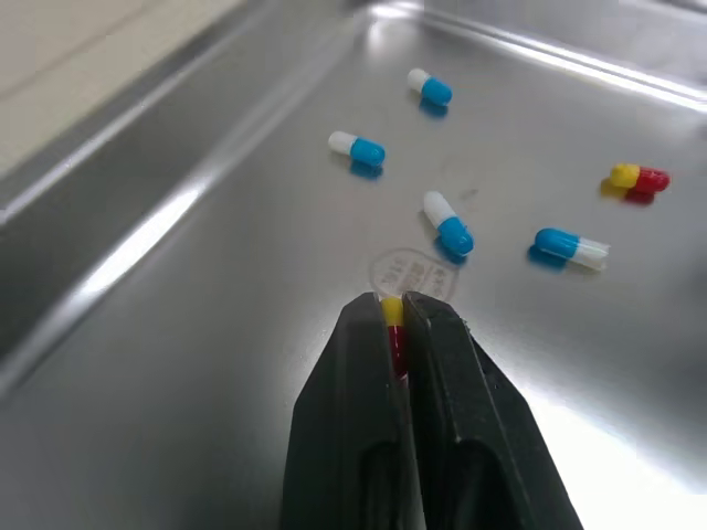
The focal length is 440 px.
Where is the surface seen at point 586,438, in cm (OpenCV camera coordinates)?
(5.2, 4.0, 9.9)

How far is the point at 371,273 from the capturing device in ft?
0.396

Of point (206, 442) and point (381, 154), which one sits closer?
point (206, 442)

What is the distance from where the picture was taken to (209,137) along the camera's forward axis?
0.448ft

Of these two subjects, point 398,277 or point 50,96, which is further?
point 50,96

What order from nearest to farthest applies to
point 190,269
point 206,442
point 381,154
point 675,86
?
point 206,442 → point 190,269 → point 381,154 → point 675,86

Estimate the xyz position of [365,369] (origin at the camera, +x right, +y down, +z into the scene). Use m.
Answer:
(0.001, 0.016, 0.069)

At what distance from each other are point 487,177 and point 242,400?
101mm

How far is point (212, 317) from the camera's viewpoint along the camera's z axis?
0.365 ft

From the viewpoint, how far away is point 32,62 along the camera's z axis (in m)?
0.164

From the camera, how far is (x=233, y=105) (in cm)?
14.2

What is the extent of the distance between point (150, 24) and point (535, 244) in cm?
17.6

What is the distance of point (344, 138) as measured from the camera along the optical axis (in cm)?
14.2

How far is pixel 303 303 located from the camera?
4.51 inches

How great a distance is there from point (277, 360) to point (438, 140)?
9.2 cm

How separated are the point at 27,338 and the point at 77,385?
0.69 inches

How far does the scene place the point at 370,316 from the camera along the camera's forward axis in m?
0.087

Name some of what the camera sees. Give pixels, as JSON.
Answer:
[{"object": "red-yellow capsule", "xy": [391, 328]}]
